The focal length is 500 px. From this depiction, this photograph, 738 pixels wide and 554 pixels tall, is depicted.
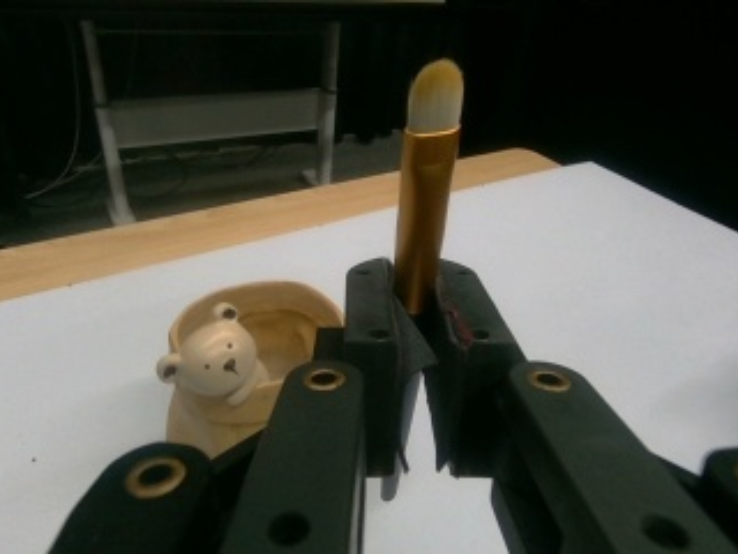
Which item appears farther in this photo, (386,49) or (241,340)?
(386,49)

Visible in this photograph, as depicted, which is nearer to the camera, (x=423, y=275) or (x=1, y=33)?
(x=423, y=275)

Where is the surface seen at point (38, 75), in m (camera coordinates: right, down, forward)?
(-0.897, -0.547, 1.327)

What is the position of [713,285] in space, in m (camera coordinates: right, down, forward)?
(0.302, 0.007, 0.442)

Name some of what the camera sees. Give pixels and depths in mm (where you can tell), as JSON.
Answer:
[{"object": "small wooden cup", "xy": [254, 335]}, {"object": "make-up brush", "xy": [427, 174], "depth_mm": 86}]

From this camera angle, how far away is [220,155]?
6.886 feet

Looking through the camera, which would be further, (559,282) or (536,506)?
(559,282)

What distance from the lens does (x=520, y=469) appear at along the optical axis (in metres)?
0.07

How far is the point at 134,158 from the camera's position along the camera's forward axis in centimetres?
193.5

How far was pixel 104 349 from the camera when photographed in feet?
0.97

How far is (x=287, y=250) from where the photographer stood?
1.322 feet

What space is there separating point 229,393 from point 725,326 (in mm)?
392

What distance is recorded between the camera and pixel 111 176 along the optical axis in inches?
58.23

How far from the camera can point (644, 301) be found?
410 millimetres

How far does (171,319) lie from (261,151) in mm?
2028

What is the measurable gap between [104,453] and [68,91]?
1.47 metres

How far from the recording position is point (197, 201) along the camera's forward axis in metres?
1.81

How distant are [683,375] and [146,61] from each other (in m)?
1.52
